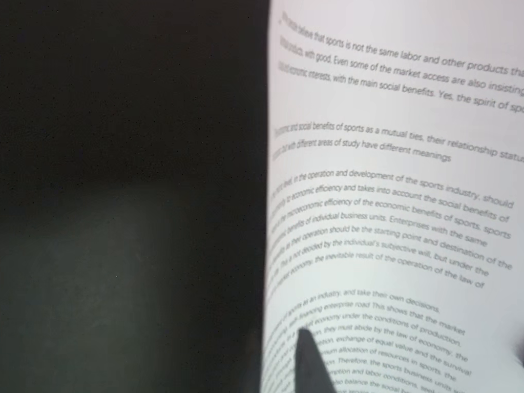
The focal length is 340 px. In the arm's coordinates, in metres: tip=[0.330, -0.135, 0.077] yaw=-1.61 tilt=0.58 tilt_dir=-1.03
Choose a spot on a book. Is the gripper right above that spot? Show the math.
Book: at (480, 98)
Where the gripper would land: (199, 254)
Gap right in the picture ≈ 0.115 m
Gap up in the picture ≈ 0.064 m
Picture right, in the arm's axes = (cos(yaw), sin(yaw)) = (cos(-1.61), sin(-1.61)) = (-0.039, -0.999)
Picture up, in the arm's axes = (-sin(yaw), cos(yaw)) = (0.999, -0.039)
Move = gap right * picture right + gap up * picture up = 0.115 * (-0.039, -0.999) + 0.064 * (0.999, -0.039) = (0.059, -0.117) m
Goal = tip + move = (0.330, -0.135) + (0.059, -0.117) = (0.389, -0.252) m
Distance to move = sqrt(0.059^2 + (-0.117)^2) = 0.131 m
Lined up (within 0.02 m)? 0.131 >= 0.02, so no
